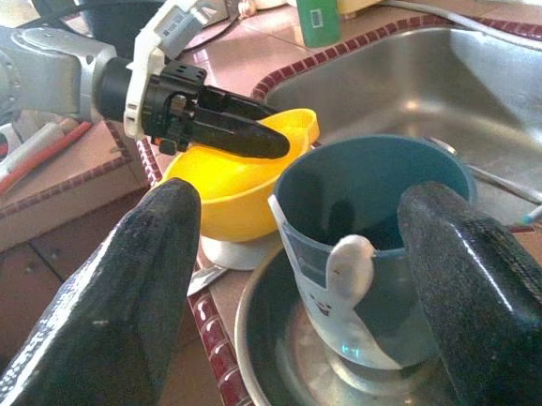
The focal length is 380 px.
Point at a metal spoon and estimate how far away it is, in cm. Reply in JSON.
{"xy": [529, 194], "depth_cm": 45.6}
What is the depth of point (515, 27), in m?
0.482
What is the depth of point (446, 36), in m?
0.566
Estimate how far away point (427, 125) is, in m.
0.622
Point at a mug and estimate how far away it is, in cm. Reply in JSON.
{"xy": [335, 199], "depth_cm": 20.7}
